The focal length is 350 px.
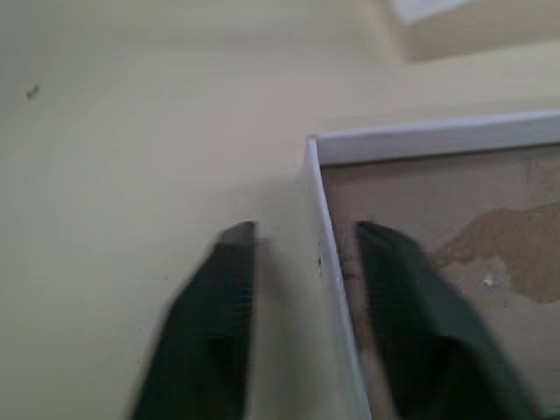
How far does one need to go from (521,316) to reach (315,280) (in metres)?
0.062

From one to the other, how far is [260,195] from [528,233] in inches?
3.50

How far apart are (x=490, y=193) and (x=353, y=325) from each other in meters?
0.065

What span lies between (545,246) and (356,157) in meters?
0.067

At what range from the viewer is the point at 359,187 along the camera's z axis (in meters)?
0.112

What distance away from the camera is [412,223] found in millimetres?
110

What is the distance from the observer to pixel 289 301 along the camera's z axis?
0.106 meters

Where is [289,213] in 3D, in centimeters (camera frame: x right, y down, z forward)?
(0.5, 0.1, 12.0)

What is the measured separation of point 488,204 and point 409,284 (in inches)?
2.67

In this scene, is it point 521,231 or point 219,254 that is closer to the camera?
point 219,254

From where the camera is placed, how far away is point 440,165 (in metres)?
0.118

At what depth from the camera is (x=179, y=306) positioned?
2.61 inches

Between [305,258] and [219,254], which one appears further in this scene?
[305,258]

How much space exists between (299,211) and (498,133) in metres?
0.078

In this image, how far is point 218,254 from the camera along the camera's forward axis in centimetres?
7.8

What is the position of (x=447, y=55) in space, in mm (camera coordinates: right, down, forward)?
(75, -68, 150)

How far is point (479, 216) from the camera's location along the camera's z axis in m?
0.112

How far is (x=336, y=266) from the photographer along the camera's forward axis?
0.088m

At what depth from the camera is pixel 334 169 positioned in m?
0.114

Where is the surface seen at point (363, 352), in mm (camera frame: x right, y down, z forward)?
(25, 41, 98)

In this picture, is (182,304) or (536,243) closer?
(182,304)
